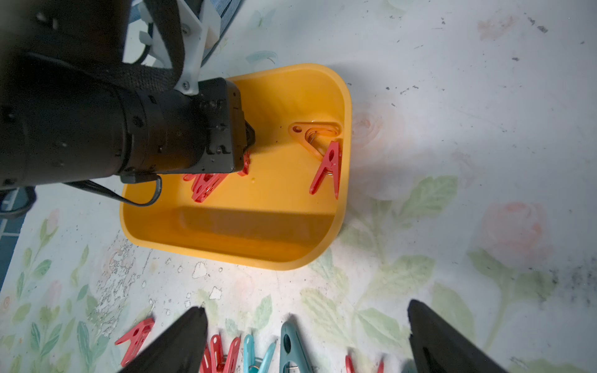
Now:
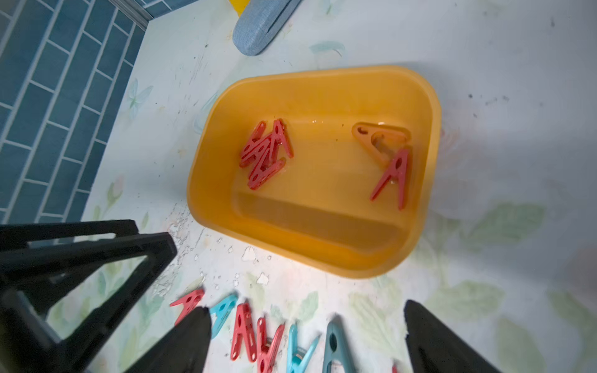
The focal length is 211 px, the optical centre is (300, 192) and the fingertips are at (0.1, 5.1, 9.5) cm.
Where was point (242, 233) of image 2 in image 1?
[190, 248]
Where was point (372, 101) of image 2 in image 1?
[301, 100]
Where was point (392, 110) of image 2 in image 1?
[320, 106]
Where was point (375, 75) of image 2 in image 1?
[294, 74]
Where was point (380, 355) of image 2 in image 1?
[335, 347]
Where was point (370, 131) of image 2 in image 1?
[303, 129]
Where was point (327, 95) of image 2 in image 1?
[258, 98]
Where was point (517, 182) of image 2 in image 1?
[433, 159]
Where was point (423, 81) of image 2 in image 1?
[334, 74]
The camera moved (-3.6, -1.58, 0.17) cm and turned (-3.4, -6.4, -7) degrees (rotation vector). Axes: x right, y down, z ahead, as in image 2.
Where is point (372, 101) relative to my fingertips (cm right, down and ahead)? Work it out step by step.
Match in image 1: (301, 100)
Lens distortion: small
With the camera's turn undone = (301, 100) rotated by (3.4, 6.4, 7) degrees = (337, 86)
Parallax in x = 337 - 372 = -35 px
Pixels from centre = 337 - 300 = 37 px
Depth = (focal length * move right - pixels from centre * move ahead) / parallax = (211 * (-3.6) - 37 * 0.17) / (-35) = (-759.6 - 6.29) / (-35) = -765.89 / (-35) = 21.9 cm
Right of the camera ≈ 7.5 cm
Down from the camera ≈ -8.9 cm
From the fingertips = (right, down, depth) - fingertips = (7.5, -8.9, 21.9) - (0.1, 5.1, 9.5) = (7.4, -14.0, 12.4) cm
Between the fingers? no
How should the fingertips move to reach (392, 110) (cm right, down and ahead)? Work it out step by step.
Match in image 1: (320, 106)
Lens distortion: small
With the camera's turn undone = (320, 106) rotated by (3.4, 6.4, 7) degrees = (357, 94)
Parallax in x = 357 - 392 = -35 px
Pixels from centre = 357 - 300 = 57 px
Depth = (focal length * move right - pixels from centre * move ahead) / parallax = (211 * (-3.6) - 57 * 0.17) / (-35) = (-759.6 - 9.69) / (-35) = -769.29 / (-35) = 22.0 cm
Right of the camera ≈ 9.6 cm
Down from the camera ≈ -8.1 cm
From the fingertips = (right, down, depth) - fingertips = (9.6, -8.1, 22.0) - (0.1, 5.1, 9.5) = (9.5, -13.2, 12.5) cm
Between the fingers? no
